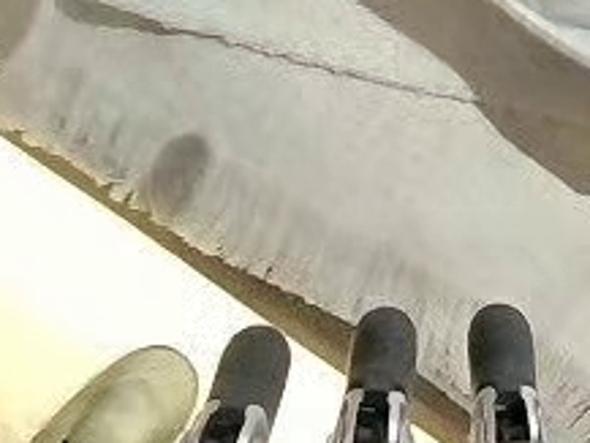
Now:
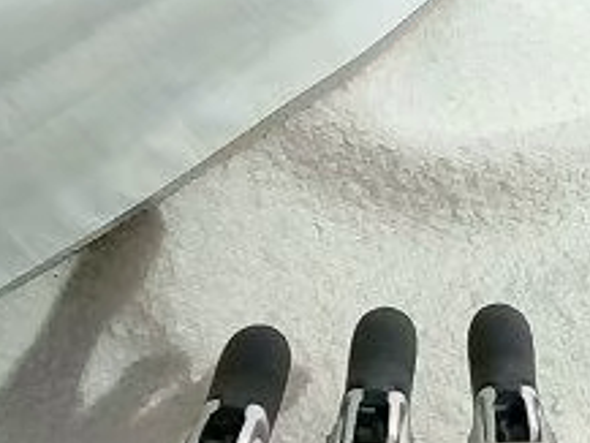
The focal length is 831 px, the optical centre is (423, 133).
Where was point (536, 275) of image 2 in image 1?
out of view
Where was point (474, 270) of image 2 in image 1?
out of view
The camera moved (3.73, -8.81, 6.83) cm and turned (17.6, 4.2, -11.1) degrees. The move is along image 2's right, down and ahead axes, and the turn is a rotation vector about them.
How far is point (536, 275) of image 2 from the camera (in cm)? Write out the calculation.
Match in image 1: out of view, so can't triangulate
Depth ≈ 26.0 cm
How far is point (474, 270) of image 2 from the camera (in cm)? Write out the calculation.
Match in image 1: out of view, so can't triangulate
Depth ≈ 25.6 cm
